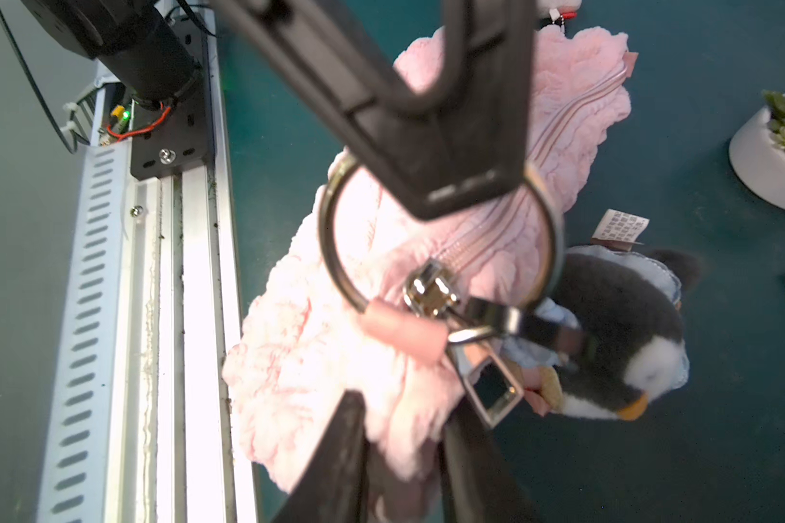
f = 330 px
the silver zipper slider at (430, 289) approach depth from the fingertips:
0.010 m.
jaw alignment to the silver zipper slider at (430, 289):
Right 0.005 m; up 0.032 m.
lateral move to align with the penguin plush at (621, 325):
Right 0.097 m.
